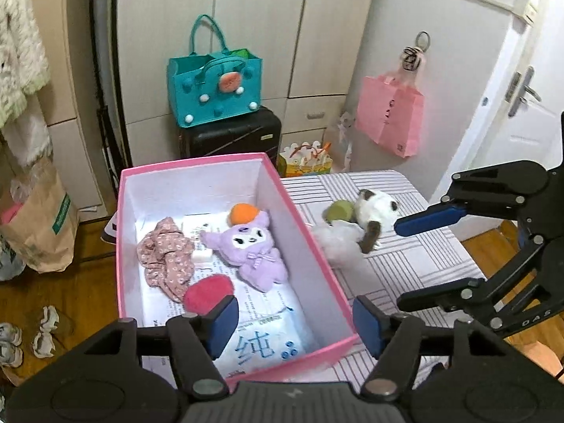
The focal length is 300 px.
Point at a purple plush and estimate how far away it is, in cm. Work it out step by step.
Position in the image: (254, 249)
Edges: (233, 225), (257, 289)
Size in the image = sqrt((257 - 233)^2 + (289 - 225)^2) = 68 px
Physical size: about 9.2 cm
Distance = focal length * physical size / size in the image = 300 * 9.2 / 68 = 40.6 cm
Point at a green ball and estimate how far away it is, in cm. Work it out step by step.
Position in the image: (339, 212)
Edges: (325, 211), (353, 211)
Size in the image = 353 - 325 = 28 px
Physical size: about 4.4 cm
Distance = focal length * physical size / size in the image = 300 * 4.4 / 28 = 47.1 cm
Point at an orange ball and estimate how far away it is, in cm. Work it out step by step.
Position in the image: (242, 213)
Edges: (229, 215), (259, 210)
Size in the image = sqrt((259 - 229)^2 + (215 - 210)^2) = 30 px
Physical size: about 4.5 cm
Distance = focal length * physical size / size in the image = 300 * 4.5 / 30 = 45.0 cm
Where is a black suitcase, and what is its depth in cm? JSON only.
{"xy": [231, 135], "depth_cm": 89.6}
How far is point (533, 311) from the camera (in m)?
0.11
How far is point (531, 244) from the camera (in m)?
0.14
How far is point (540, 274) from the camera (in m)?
0.12
